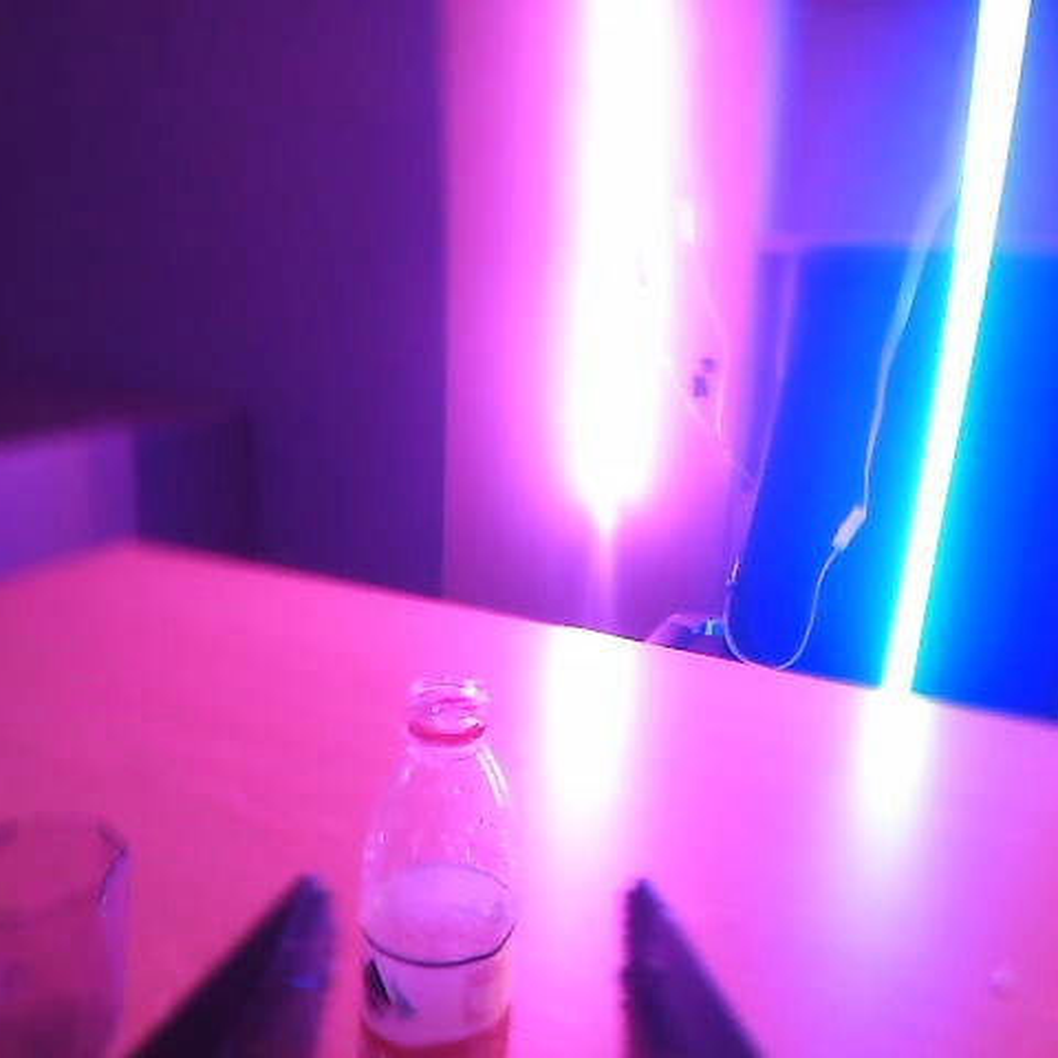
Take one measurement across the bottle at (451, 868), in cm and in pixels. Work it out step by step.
Real size ≈ 5.9 cm
Edge pixels: (364, 868), (514, 868)
Size in the image = 514 − 364 = 150 px
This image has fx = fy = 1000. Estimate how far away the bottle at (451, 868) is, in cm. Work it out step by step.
Distance = focal length × real size ÷ size in the image = 1000 × 5.9 ÷ 150 = 39.3 cm
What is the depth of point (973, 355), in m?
1.263
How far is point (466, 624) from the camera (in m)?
1.055
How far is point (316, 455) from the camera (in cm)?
205.4
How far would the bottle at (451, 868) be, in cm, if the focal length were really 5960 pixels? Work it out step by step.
Distance = focal length × real size ÷ size in the image = 5960 × 5.9 ÷ 150 = 234.4 cm
